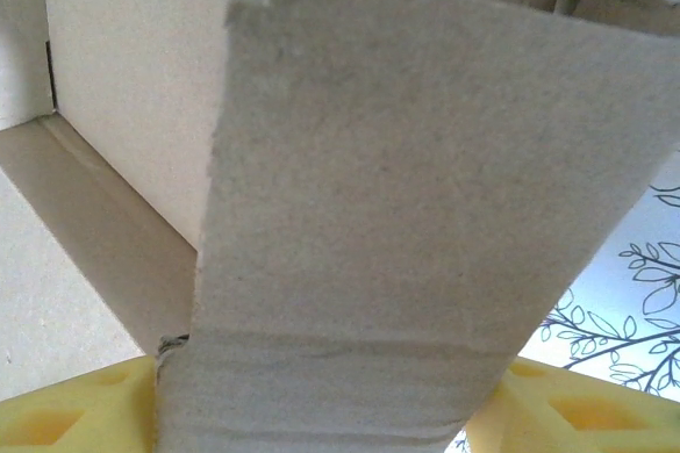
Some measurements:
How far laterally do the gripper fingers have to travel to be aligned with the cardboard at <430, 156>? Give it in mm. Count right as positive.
12
